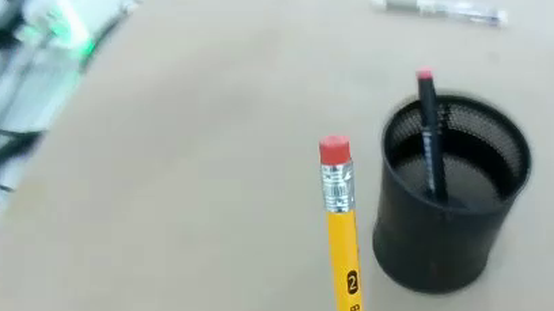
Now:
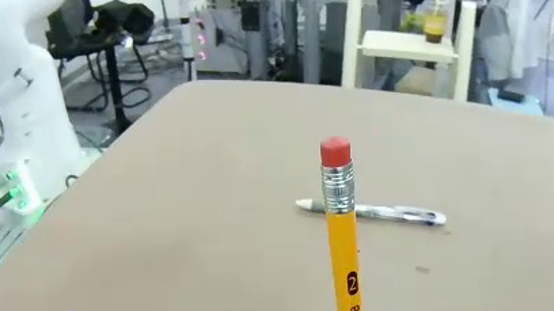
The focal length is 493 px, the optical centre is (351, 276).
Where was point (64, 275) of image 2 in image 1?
[152, 79]
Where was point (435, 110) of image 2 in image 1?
out of view
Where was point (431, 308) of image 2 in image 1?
[503, 93]
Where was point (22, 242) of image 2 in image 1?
[97, 60]
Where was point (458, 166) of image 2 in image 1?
out of view
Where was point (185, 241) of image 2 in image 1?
[269, 39]
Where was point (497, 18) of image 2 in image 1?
out of view
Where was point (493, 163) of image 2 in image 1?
out of view
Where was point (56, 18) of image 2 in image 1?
out of view
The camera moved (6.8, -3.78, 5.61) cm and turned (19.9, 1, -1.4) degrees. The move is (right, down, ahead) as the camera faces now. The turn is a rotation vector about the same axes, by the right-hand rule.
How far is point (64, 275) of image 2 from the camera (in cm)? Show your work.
Match in image 1: (152, 79)
Lens distortion: too large to triangulate
Depth by eye ≈ 39.6 cm
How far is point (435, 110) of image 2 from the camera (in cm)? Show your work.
Match in image 1: out of view, so can't triangulate
Depth by eye ≈ 64.6 cm
